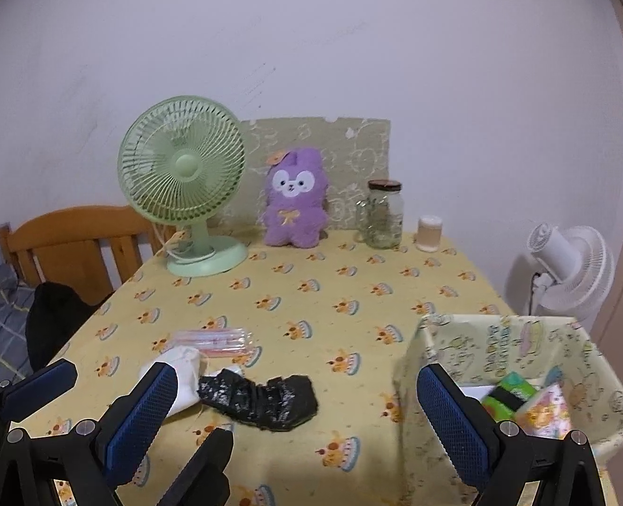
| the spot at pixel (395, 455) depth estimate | 20.1 centimeters |
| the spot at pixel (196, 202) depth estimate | 44.4 centimeters |
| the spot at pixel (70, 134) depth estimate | 60.5 centimeters |
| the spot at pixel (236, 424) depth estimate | 23.4 centimeters |
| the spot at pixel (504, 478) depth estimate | 4.2 centimeters |
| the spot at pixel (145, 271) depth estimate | 53.6 centimeters |
